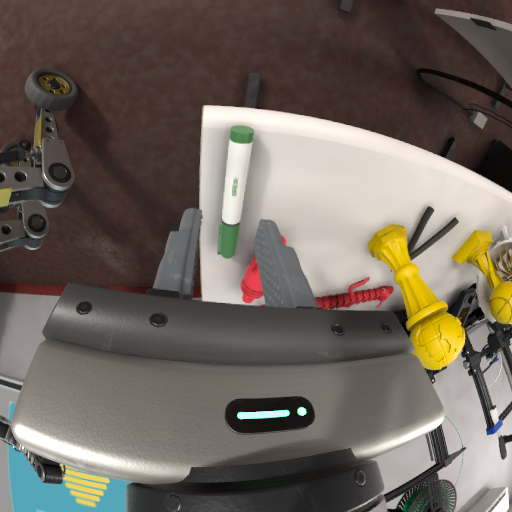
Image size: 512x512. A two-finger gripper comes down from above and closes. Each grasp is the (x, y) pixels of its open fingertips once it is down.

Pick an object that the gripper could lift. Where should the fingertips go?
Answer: [[210, 197], [253, 198]]

